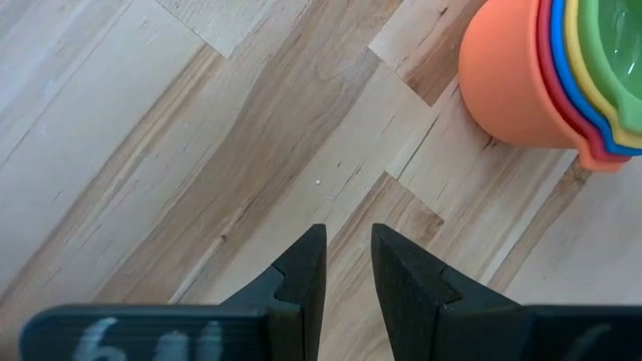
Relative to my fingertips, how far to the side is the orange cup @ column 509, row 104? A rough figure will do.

I'd say 7 cm right.

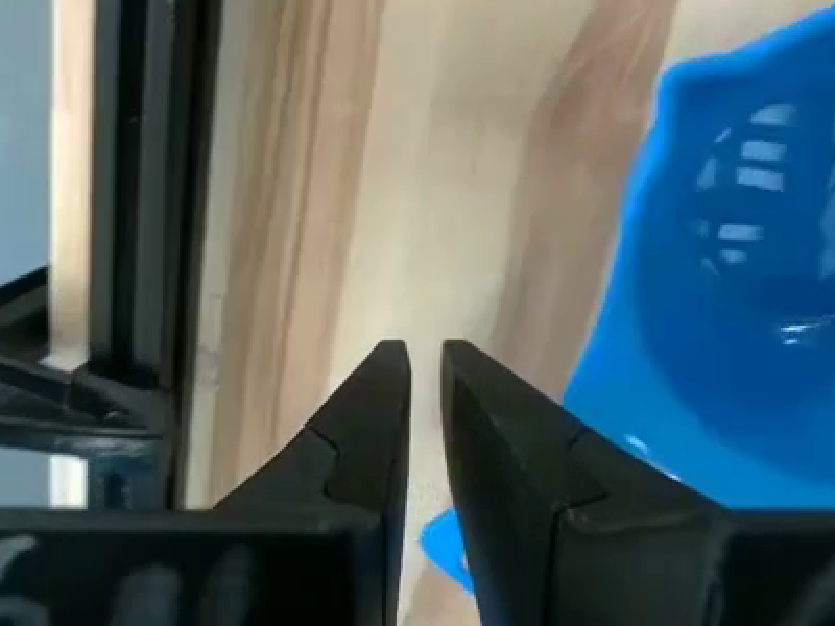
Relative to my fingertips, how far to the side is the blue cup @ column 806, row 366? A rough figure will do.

I'd say 6 cm right.

